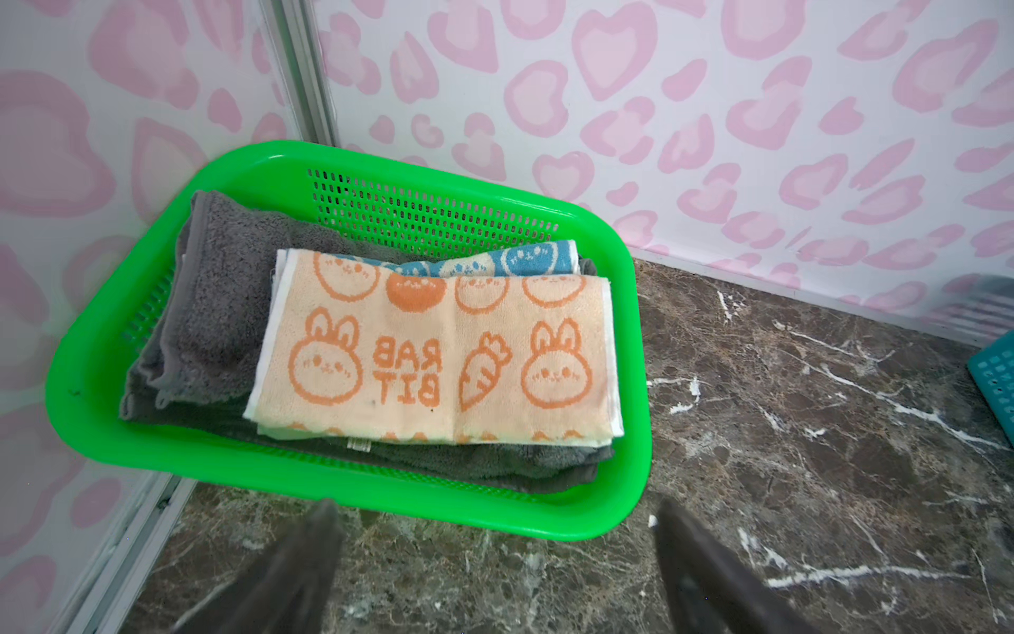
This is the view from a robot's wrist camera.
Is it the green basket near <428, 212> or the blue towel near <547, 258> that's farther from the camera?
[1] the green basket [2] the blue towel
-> 1
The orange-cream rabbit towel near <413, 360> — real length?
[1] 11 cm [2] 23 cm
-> 2
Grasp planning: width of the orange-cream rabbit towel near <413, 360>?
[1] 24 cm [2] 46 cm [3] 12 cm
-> 3
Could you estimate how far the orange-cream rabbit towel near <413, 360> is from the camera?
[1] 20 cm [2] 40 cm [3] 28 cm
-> 3
